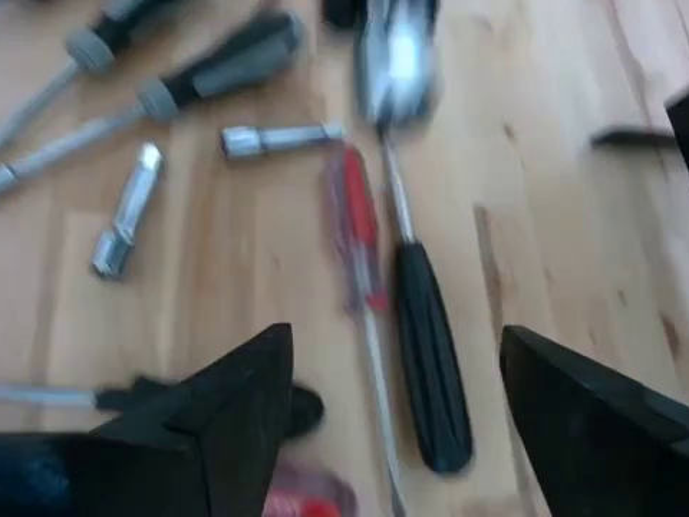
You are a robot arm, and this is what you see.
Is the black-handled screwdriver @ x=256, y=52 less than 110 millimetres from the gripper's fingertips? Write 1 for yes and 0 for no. 0
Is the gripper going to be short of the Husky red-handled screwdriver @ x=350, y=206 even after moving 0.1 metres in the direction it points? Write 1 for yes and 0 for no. 1
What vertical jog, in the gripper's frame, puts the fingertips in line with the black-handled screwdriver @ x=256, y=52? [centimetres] up by 7.4 centimetres
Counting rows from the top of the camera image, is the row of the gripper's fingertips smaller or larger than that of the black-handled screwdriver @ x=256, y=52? larger
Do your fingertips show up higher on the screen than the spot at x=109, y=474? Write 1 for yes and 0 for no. 1
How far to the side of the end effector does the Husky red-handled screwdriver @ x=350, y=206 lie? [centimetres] left by 1.3 centimetres
